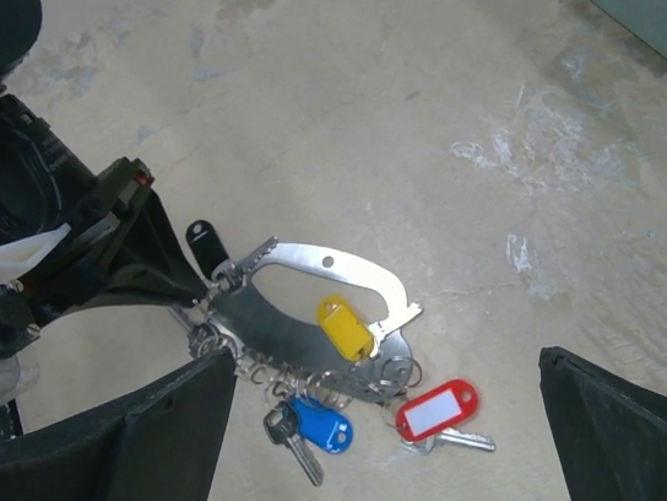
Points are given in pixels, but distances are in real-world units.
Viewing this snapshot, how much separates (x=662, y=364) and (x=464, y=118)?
192 millimetres

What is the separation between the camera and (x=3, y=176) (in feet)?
0.827

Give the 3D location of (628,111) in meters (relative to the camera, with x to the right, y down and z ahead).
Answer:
(0.180, -0.085, 0.305)

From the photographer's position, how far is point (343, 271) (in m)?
0.346

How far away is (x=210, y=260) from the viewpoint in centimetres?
38.6

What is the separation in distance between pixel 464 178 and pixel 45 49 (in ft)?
1.515

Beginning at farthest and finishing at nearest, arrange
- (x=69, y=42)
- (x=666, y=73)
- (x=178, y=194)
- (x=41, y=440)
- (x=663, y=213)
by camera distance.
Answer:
(x=69, y=42) > (x=178, y=194) > (x=666, y=73) > (x=663, y=213) > (x=41, y=440)

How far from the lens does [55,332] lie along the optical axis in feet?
1.407

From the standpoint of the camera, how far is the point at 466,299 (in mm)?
308

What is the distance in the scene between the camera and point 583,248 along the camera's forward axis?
29.0 centimetres

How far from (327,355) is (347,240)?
0.249 ft

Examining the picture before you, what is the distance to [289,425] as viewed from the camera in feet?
1.063

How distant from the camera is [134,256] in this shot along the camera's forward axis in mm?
297

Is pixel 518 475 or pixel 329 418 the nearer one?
pixel 518 475

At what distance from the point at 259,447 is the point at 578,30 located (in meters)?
0.337

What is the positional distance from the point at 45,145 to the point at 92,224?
0.042 m

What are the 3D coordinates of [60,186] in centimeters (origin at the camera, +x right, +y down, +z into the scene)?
(-12.6, -3.0, 26.3)

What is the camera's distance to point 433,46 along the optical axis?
0.378 meters

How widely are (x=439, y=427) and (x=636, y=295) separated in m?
0.129

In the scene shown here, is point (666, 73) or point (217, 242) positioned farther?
point (217, 242)

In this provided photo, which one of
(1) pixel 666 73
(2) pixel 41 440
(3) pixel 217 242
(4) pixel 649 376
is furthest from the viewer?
(3) pixel 217 242

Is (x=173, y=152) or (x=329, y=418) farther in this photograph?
(x=173, y=152)

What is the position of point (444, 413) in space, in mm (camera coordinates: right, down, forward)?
(61, 89, 287)
